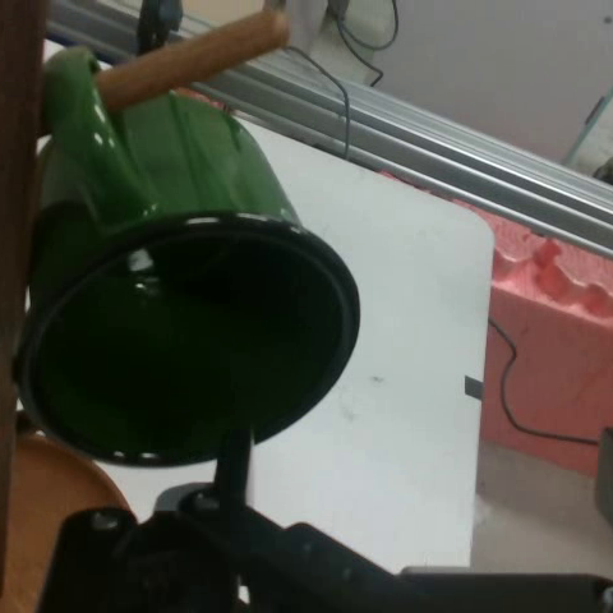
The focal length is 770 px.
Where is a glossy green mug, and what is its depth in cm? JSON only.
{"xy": [193, 318], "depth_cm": 25.1}
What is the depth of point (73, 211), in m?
0.186
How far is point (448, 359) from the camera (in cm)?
55.8
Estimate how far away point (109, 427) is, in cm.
21.8
